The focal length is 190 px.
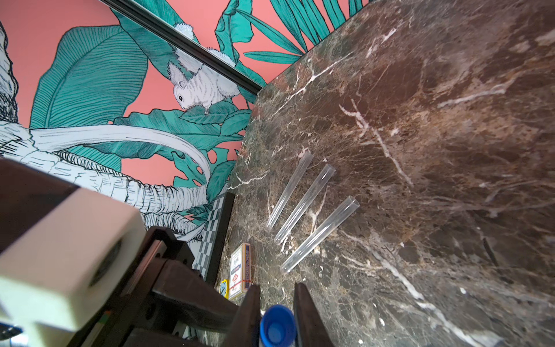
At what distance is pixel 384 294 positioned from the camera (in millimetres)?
173

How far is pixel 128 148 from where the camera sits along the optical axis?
0.57 metres

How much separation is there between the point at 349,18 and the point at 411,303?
43.6 centimetres

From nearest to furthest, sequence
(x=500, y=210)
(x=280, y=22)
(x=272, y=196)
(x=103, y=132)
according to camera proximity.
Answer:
1. (x=500, y=210)
2. (x=272, y=196)
3. (x=280, y=22)
4. (x=103, y=132)

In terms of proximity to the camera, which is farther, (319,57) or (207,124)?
(207,124)

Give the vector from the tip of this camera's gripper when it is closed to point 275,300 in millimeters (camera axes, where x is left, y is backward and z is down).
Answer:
(-1, -195, 120)

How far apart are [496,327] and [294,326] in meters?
0.14

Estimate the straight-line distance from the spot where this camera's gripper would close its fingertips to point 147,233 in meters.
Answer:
0.10

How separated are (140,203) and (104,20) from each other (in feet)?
1.59

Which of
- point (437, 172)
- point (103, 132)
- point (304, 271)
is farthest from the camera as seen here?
point (103, 132)

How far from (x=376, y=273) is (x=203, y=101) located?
26.66 inches

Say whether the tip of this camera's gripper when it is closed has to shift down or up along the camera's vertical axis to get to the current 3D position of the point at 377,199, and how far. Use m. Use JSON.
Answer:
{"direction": "up", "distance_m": 0.030}

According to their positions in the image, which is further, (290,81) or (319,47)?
(290,81)

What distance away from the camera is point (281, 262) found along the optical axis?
306 mm

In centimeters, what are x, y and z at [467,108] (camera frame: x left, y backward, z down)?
(-16.2, -16.2, -5.5)

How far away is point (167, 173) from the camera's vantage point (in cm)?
62.9

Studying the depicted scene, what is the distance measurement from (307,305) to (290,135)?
35.6 centimetres

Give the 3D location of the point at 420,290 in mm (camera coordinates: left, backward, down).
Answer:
(-115, -153, 83)

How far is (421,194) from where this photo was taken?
0.17m

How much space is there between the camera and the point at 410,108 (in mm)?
205

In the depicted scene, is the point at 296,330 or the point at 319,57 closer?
the point at 296,330

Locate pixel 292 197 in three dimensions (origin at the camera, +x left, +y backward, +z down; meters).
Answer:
(-0.031, -0.336, 0.032)

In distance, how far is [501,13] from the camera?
0.16 m

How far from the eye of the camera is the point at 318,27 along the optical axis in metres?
0.43

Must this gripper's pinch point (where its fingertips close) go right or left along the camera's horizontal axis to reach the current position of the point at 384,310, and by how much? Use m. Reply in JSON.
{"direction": "right", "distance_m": 0.095}

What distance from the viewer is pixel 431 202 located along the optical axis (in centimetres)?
16.4

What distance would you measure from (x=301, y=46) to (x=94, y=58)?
22.04 inches
